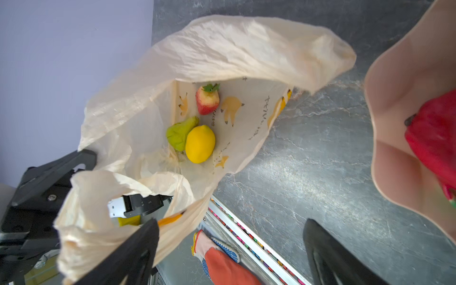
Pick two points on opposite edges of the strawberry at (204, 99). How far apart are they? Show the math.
Real span ≈ 4.9 cm
Edge pixels: (196, 100), (219, 98)
Span in pixels = sqrt((219 - 196)^2 + (100 - 98)^2) = 23 px
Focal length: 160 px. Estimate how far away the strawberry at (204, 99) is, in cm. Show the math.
Distance from the camera = focal length * real span / span in pixels = 160 * 4.9 / 23 = 34.1 cm
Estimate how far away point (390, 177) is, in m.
0.151
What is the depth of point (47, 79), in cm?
44.1
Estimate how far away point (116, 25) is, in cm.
49.1
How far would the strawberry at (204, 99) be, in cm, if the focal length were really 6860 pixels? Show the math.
Distance from the camera = focal length * real span / span in pixels = 6860 * 4.9 / 23 = 1461.5 cm
